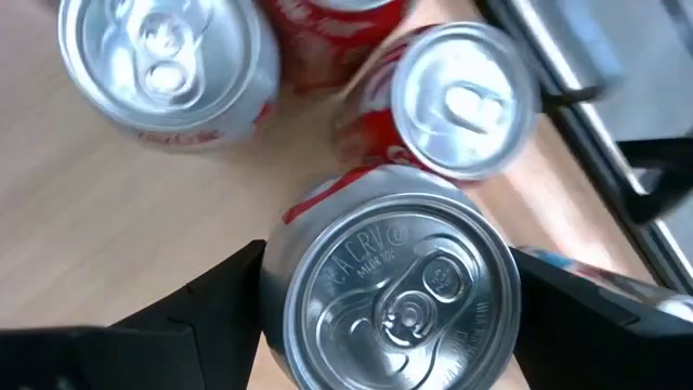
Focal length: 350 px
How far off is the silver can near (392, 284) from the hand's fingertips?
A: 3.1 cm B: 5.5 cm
A
